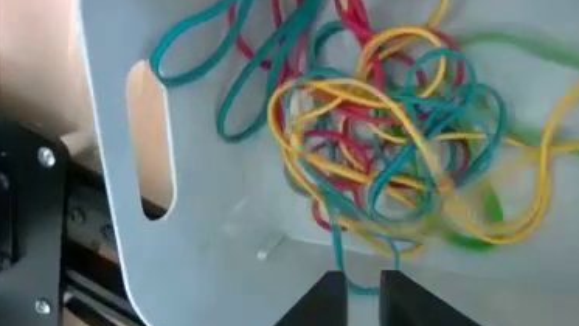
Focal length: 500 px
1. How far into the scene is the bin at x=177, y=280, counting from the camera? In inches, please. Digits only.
7.7
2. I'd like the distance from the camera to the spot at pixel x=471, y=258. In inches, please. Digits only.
8.0
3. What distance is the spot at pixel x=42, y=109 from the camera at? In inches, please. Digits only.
11.0
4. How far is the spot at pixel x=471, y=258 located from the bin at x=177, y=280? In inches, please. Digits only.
4.7
